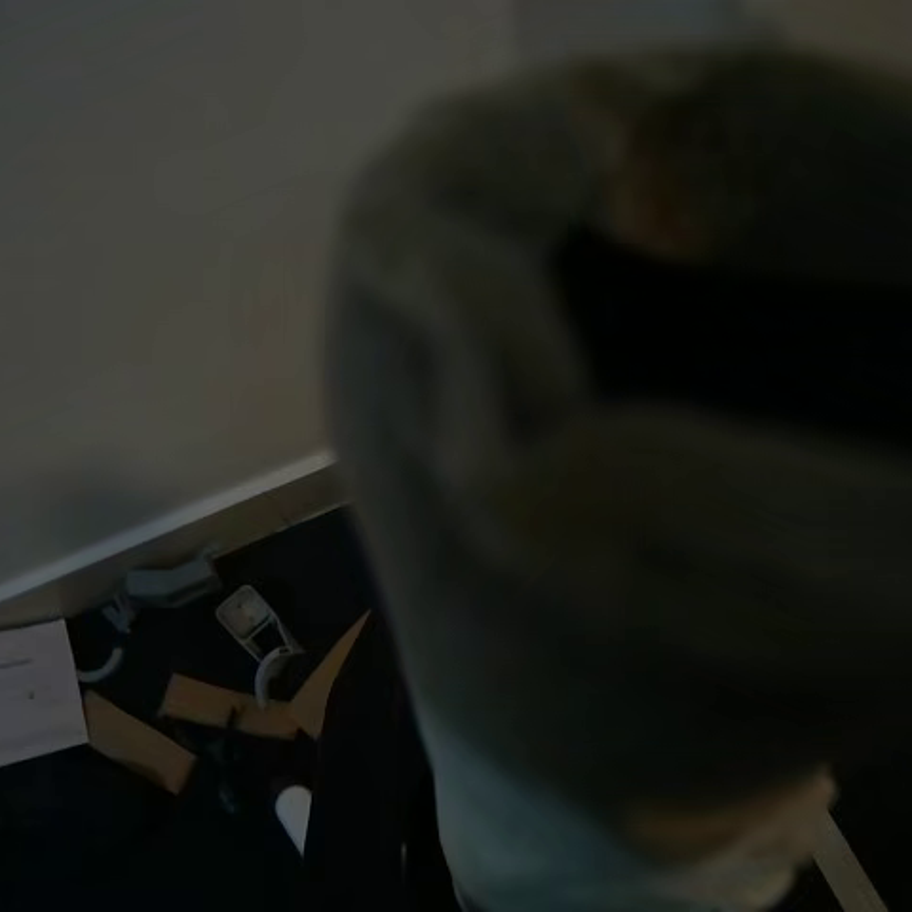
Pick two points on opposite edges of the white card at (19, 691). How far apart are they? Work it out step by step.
Actual size ≈ 11.4 cm
Edge pixels: (9, 632), (32, 757)
Size in the image = √((32 - 9)² + (757 - 632)²) = 127 px
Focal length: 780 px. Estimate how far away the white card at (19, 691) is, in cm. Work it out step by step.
Distance from the camera = focal length × actual size / size in the image = 780 × 11.4 / 127 = 70.0 cm
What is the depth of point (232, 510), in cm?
71.0
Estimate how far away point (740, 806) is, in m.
0.071
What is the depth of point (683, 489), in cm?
7.5
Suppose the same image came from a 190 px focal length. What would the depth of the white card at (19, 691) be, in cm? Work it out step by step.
Distance from the camera = focal length × actual size / size in the image = 190 × 11.4 / 127 = 17.1 cm
